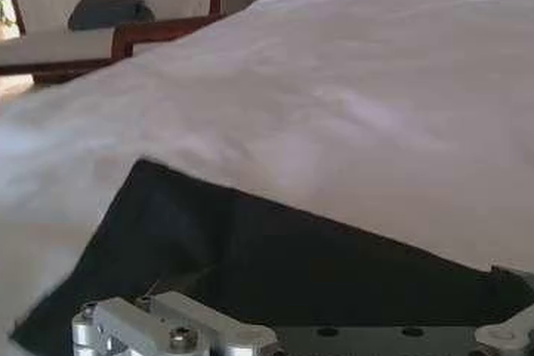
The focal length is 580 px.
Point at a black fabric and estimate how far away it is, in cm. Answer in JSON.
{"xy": [95, 11], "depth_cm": 346.8}
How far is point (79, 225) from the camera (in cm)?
31.2
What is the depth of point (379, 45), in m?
0.651
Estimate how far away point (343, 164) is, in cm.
35.8
